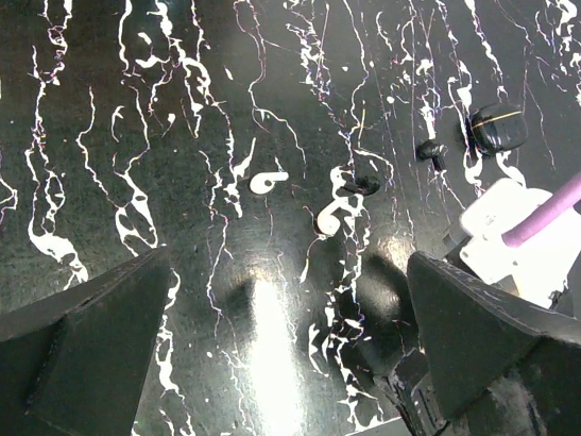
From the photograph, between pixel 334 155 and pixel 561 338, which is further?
pixel 334 155

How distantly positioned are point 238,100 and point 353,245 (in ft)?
0.484

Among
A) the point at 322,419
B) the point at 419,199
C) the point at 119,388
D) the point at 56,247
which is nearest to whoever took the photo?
the point at 119,388

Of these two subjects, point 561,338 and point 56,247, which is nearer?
point 561,338

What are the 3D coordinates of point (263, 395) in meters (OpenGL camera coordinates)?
(-0.019, -0.126, -0.298)

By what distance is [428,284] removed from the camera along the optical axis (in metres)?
0.130

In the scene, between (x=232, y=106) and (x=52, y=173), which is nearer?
(x=52, y=173)

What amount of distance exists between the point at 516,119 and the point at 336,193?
18.3 centimetres

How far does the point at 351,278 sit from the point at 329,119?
132 millimetres

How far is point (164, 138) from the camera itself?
308 mm

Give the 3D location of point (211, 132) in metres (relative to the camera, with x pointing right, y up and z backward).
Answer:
(-0.061, 0.066, -0.318)

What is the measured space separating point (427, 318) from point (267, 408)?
206 mm

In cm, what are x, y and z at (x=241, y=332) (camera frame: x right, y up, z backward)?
(-3.5, -8.2, -30.1)

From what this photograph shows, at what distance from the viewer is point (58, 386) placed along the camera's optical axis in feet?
0.265

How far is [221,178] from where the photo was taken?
12.39 inches

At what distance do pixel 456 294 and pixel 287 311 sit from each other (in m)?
0.215

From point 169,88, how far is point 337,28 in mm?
159

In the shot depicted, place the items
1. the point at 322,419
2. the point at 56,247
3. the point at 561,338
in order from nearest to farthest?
the point at 561,338 → the point at 56,247 → the point at 322,419

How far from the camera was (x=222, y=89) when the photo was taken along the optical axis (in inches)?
12.84

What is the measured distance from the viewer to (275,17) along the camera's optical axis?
349mm

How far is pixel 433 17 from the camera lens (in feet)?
1.286

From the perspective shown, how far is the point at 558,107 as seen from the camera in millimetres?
414

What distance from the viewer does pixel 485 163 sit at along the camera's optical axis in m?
0.380
